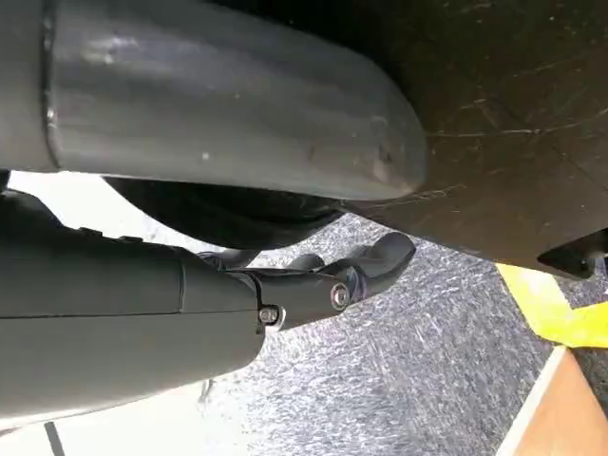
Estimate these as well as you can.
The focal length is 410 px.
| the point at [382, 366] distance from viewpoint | 44.5 cm |
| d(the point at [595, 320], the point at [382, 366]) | 20.2 cm |
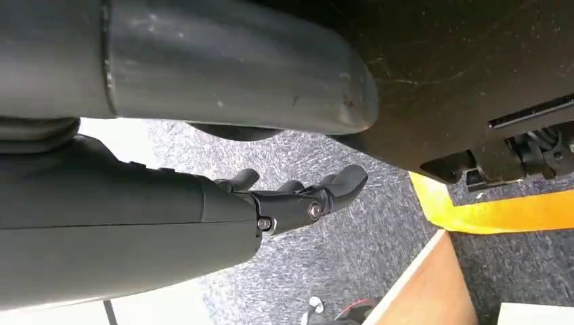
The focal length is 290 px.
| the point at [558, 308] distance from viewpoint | 33.4 cm |
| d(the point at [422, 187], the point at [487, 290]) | 15.3 cm |
